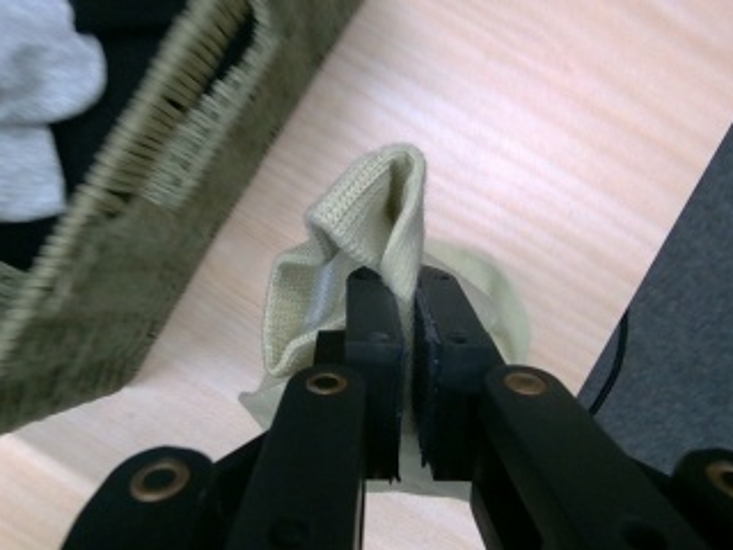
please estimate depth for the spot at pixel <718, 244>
About 89.6 centimetres from the camera.
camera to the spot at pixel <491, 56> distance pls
The camera is 26.0 centimetres from the spot at pixel <491, 56>.
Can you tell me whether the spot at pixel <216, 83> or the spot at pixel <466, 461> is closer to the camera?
The spot at pixel <466, 461> is nearer.
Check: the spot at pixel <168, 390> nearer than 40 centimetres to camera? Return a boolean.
true
